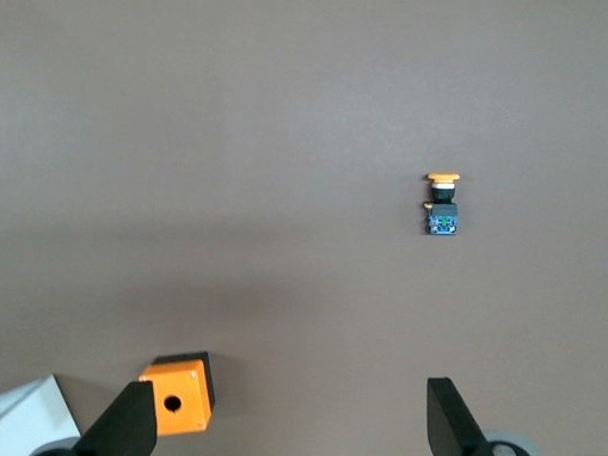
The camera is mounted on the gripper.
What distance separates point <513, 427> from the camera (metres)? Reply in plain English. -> The range from the camera to point <513, 427> is 0.636 metres.
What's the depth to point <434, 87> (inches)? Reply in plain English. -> Point <434, 87> sits 22.8 inches from the camera.
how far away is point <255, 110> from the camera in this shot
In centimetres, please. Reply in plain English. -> Measured from the camera, point <255, 110> is 58.8 centimetres away.
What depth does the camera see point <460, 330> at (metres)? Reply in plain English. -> Relative to the camera, point <460, 330> sits at a depth of 0.619 metres.
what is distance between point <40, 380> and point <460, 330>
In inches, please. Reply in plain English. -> distance from point <40, 380> to point <460, 330> is roughly 22.4 inches
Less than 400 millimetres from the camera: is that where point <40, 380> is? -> No.
